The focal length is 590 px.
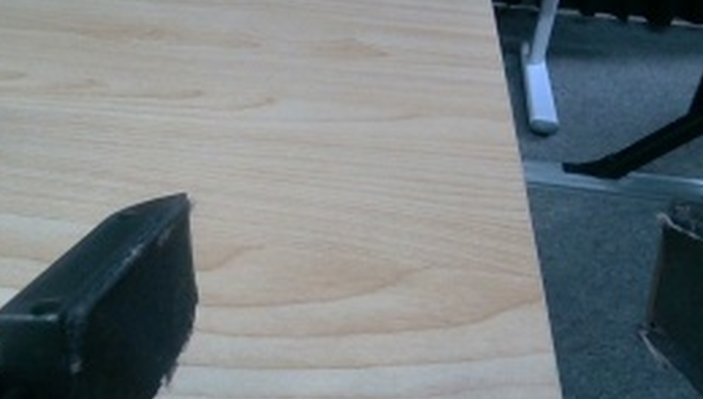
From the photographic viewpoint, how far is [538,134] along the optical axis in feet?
4.549

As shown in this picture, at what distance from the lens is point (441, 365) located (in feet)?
0.513

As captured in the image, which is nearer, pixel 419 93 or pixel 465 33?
pixel 419 93

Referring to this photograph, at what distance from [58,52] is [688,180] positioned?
1317 mm

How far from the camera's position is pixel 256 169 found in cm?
22.4

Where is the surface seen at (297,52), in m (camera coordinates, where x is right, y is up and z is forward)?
(-0.028, 0.076, 0.308)

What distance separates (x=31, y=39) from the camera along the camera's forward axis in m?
0.306

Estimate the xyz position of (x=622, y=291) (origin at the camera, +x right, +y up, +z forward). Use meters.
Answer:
(0.463, -0.157, 0.993)

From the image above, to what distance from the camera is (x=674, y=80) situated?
5.472ft

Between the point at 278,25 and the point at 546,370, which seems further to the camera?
the point at 278,25

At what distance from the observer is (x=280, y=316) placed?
0.167 m

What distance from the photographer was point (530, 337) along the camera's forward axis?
165mm

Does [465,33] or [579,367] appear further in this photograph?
[579,367]

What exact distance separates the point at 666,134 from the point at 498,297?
1.103 m

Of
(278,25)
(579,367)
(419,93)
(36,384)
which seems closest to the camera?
(36,384)

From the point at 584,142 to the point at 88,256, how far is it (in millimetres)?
1424

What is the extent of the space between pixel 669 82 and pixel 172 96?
1.727 m

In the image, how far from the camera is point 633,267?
1.043 metres

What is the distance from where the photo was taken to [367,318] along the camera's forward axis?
168mm

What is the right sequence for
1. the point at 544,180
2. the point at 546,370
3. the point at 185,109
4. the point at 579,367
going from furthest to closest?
the point at 544,180
the point at 579,367
the point at 185,109
the point at 546,370

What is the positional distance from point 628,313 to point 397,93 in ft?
2.754

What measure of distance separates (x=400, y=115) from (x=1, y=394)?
0.215m

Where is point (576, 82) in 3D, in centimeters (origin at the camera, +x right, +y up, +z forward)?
(62.5, 32.4, 162.3)
